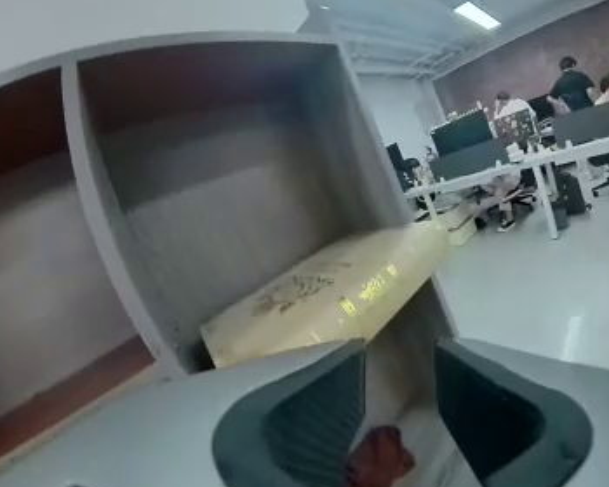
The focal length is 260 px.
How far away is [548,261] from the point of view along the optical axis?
148.1 cm

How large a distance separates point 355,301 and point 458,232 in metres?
2.941

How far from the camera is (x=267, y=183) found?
1.156 feet

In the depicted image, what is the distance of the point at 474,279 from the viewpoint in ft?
6.389

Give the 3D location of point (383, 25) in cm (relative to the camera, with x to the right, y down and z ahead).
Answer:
(76.6, -267.2, 248.3)

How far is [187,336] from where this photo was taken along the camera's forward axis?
0.296m

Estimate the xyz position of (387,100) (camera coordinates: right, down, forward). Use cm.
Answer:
(124.0, -238.5, 380.9)

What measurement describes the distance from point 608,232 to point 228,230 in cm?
264.8

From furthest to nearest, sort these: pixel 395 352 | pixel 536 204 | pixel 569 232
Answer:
pixel 536 204
pixel 569 232
pixel 395 352

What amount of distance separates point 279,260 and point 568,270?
2070mm

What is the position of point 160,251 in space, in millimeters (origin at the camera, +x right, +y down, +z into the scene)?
(-156, 11, 295)

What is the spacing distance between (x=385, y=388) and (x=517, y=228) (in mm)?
2829

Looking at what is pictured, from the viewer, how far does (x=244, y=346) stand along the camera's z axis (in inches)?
7.41

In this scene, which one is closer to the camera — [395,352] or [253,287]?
[253,287]

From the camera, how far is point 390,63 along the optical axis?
348.7cm

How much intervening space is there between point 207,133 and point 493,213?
3606mm

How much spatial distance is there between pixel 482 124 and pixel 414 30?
203.9cm

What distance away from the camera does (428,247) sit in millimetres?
225

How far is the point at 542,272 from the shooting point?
145.1 centimetres

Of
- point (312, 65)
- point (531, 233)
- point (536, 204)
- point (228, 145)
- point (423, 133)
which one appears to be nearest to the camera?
point (312, 65)

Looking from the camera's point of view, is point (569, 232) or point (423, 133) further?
point (423, 133)

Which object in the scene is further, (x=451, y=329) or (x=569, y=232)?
(x=569, y=232)

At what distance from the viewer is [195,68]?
22.7 centimetres
